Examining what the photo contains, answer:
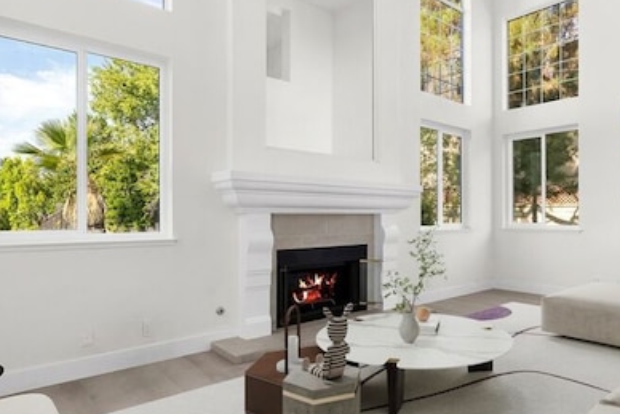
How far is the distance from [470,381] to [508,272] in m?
3.73

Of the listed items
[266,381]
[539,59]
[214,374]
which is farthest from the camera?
[539,59]

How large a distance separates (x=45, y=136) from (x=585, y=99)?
545cm

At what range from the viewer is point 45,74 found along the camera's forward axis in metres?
3.52

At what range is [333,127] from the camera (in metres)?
4.81

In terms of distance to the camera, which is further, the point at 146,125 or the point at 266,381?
the point at 146,125

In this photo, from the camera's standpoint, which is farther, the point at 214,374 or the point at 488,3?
the point at 488,3

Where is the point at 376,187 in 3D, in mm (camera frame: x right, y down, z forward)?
(679, -191, 4797)

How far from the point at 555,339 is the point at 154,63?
3843 mm

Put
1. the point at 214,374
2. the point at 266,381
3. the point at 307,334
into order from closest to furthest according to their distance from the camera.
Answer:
the point at 266,381, the point at 214,374, the point at 307,334

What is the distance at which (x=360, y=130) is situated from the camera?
4.95 metres

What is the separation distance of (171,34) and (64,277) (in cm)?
190

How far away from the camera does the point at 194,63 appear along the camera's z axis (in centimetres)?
398

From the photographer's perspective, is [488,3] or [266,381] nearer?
[266,381]

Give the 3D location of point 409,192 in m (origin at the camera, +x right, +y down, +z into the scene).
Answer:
(1.09, -0.16, 5.14)

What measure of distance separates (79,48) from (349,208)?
8.24ft

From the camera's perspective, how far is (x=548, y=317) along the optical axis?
3808mm

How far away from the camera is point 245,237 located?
4110 mm

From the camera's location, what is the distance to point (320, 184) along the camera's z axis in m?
4.35

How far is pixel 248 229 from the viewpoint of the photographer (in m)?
4.10

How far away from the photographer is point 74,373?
11.2 ft

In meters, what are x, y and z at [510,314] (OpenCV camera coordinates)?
(2.08, 1.11, 4.74)

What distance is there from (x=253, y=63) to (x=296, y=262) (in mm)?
1762
